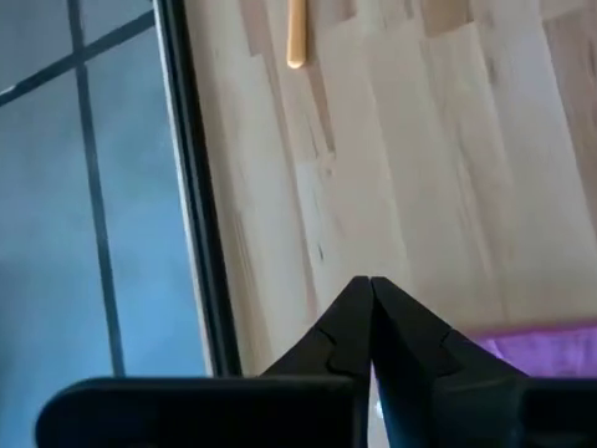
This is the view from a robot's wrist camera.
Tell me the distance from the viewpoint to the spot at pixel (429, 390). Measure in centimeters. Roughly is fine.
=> 6 centimeters
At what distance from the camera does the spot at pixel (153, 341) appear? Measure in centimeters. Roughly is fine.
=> 169 centimeters
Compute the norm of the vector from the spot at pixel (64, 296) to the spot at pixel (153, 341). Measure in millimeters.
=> 594 millimeters
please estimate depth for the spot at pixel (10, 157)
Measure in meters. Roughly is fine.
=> 2.19 meters
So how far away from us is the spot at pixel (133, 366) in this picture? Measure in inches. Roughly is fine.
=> 69 inches
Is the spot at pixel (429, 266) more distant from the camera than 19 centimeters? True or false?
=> true
